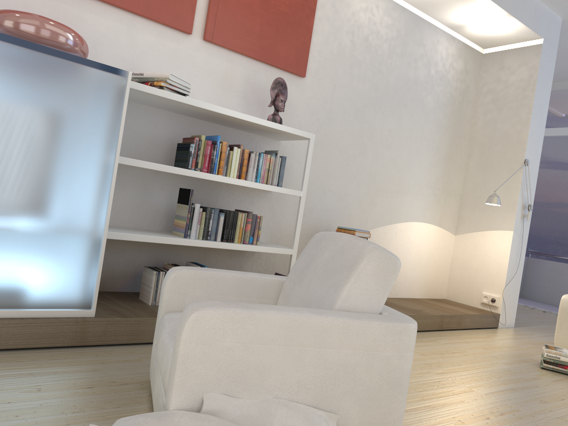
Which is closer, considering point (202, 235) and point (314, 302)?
point (314, 302)

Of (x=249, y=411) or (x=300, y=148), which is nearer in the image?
(x=249, y=411)

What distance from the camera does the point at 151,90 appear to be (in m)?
3.07

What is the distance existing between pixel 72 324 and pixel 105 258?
2.76ft

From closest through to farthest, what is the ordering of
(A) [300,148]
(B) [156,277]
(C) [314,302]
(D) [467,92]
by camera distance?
(C) [314,302]
(B) [156,277]
(A) [300,148]
(D) [467,92]

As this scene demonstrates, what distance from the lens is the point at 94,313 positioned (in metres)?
2.77

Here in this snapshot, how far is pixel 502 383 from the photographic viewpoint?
331 cm

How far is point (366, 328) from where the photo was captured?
5.77ft

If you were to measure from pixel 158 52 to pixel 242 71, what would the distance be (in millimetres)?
718

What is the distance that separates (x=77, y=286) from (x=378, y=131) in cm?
335

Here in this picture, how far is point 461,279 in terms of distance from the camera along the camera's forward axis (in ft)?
19.2

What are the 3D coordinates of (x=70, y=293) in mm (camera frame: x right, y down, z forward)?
(-1163, 437, 2681)

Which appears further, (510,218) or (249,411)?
(510,218)

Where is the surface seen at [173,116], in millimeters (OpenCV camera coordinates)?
(-819, -716, 3660)

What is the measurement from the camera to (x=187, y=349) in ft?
5.14

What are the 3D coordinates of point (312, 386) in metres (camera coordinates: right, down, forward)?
(0.10, 0.60, 1.70)

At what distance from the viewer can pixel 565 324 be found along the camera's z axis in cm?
437

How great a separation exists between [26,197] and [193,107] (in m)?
1.25

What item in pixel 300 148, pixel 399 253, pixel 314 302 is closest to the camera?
pixel 314 302

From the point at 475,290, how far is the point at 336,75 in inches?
118

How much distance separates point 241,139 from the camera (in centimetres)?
403

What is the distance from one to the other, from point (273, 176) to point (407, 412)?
1.96 m

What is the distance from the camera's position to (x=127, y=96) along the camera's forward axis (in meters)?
2.76
